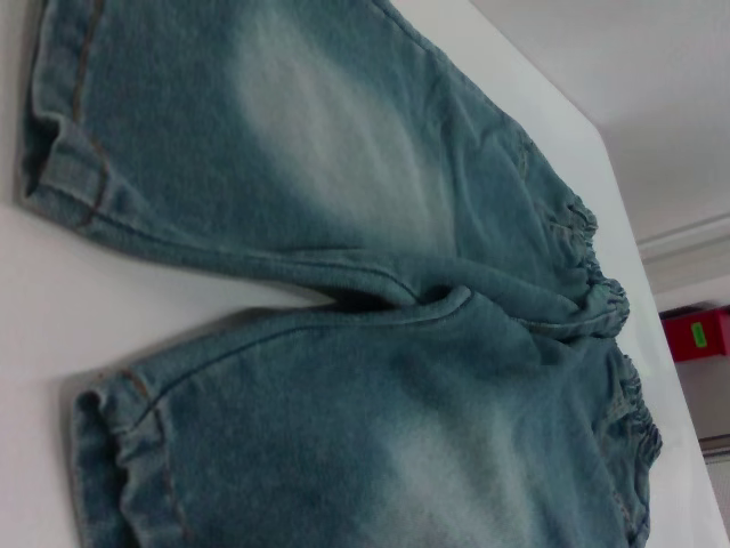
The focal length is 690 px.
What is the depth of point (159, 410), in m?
0.177
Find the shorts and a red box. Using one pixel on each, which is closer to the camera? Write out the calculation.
Shorts: pixel (290, 142), depth ≈ 27.8 cm
Red box: pixel (696, 336), depth ≈ 247.1 cm
Comparison: 27.8 < 247.1
Closer to the camera: shorts
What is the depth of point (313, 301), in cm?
25.9
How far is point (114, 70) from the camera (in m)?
0.206
